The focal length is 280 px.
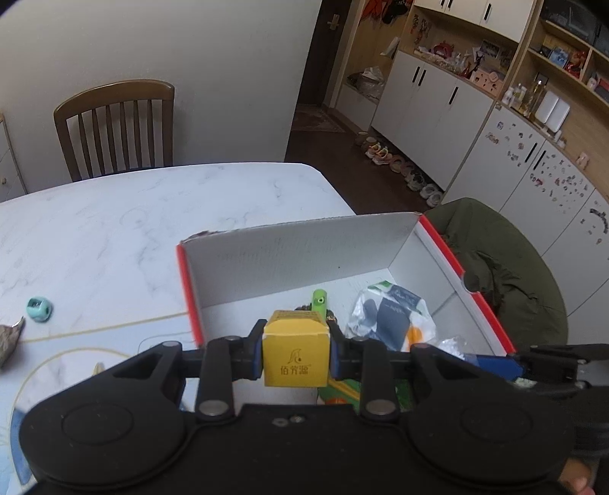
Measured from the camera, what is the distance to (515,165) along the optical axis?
4.182 feet

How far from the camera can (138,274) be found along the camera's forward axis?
31.3cm

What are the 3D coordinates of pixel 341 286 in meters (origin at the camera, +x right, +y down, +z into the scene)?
(0.054, 0.035, 0.366)

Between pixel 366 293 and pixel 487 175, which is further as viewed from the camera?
pixel 487 175

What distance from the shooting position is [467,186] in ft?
5.413

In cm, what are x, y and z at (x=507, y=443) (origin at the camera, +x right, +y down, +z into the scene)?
(4.6, 4.0, 3.9)

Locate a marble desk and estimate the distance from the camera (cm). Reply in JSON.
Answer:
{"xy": [114, 229], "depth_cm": 34.6}

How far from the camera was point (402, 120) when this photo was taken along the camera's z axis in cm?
201.7

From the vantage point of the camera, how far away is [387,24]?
6.435 ft

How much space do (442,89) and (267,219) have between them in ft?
6.405

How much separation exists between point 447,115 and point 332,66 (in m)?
1.512

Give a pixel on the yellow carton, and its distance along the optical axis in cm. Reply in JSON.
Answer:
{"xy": [296, 354], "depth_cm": 12.1}

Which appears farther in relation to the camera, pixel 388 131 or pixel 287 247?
pixel 388 131

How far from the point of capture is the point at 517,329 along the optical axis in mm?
487

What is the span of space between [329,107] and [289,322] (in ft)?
10.366

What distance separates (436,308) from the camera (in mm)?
324

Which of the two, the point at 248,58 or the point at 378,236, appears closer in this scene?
the point at 378,236

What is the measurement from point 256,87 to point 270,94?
71mm

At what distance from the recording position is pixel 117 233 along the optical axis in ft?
1.126

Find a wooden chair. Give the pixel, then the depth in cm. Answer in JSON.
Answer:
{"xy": [123, 93], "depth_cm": 69.9}
